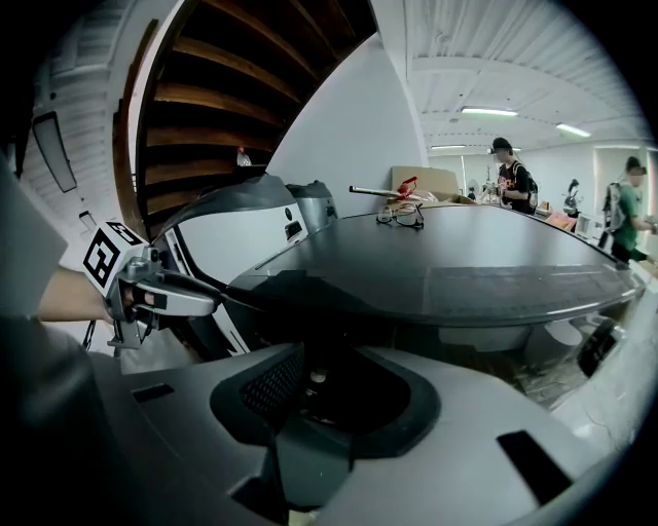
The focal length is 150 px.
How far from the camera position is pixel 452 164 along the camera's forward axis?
179.94 inches

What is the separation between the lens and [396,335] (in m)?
0.100

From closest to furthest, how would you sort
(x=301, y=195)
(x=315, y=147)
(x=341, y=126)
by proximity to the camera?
(x=301, y=195), (x=341, y=126), (x=315, y=147)

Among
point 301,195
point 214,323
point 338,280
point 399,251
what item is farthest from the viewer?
point 301,195

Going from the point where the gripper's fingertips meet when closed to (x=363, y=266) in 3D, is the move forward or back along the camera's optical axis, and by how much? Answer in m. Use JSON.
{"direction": "forward", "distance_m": 0.049}

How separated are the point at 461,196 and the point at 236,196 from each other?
1.470m

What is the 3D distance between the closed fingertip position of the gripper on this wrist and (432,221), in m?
0.303

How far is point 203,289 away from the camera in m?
0.200

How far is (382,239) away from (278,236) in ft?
1.268

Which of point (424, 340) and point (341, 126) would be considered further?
point (341, 126)

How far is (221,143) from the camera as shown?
2.861 ft

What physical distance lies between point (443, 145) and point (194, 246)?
7037 millimetres

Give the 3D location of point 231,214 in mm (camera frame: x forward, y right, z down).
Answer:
(387, -270, -145)

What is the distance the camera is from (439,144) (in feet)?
12.811

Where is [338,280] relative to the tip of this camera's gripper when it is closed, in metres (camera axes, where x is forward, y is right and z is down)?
(0.036, 0.017, -0.039)

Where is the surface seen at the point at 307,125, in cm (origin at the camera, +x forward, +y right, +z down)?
(117.8, -18.6, -133.2)

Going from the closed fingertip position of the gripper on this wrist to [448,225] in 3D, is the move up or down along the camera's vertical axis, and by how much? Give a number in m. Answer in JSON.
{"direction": "up", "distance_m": 0.122}

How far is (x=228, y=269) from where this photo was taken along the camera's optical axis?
0.428m

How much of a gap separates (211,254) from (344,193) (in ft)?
4.375

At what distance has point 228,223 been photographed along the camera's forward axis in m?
0.391

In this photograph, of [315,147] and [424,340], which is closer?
[424,340]

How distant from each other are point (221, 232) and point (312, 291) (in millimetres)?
405

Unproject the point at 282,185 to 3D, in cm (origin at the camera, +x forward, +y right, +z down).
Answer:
(59.4, -18.9, -33.5)

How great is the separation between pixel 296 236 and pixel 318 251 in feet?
1.345

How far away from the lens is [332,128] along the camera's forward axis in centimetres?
115.2

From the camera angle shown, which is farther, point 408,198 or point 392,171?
point 392,171

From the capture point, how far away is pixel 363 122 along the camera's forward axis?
1.063 m
